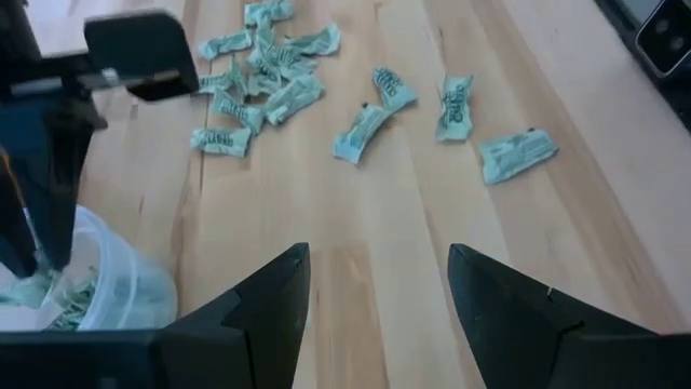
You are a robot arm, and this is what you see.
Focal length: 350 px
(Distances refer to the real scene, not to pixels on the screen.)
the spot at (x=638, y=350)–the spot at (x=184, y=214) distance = 29 cm.
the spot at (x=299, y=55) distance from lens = 33 cm.
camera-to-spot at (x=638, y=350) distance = 4 cm.
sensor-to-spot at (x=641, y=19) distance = 28 cm.
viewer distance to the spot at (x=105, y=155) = 33 cm.
